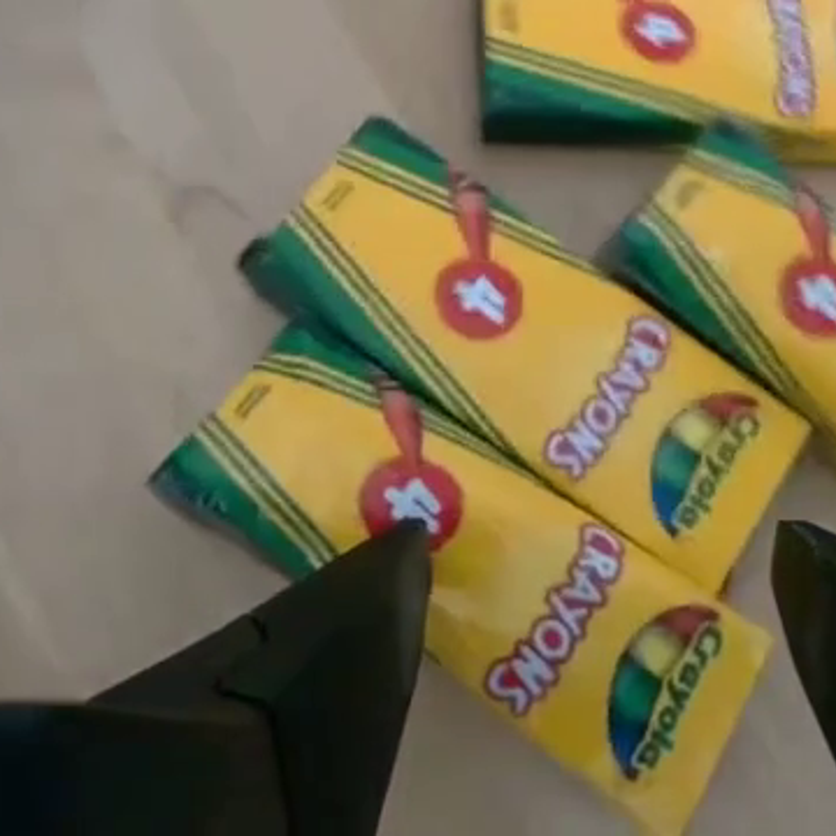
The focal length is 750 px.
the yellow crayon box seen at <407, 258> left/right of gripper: Left
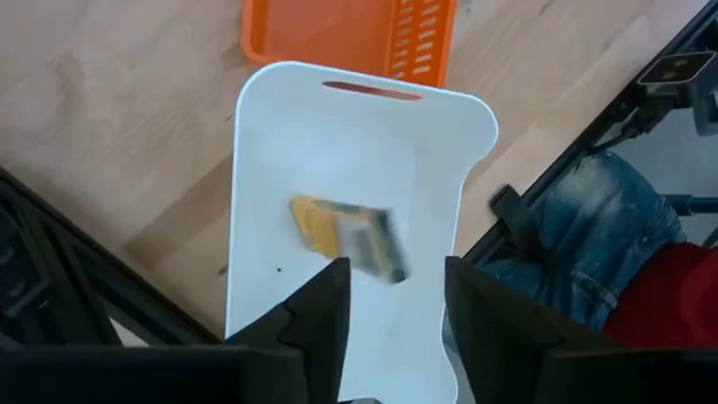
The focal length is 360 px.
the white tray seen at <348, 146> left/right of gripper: Left
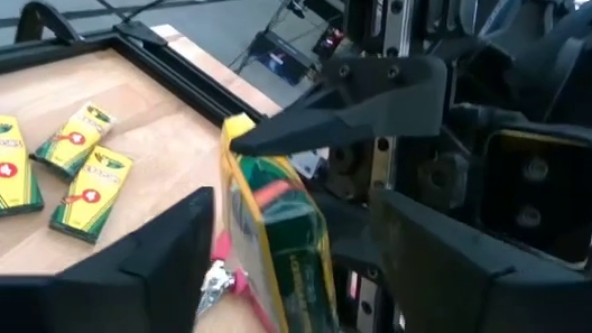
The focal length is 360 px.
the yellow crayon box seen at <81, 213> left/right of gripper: Left
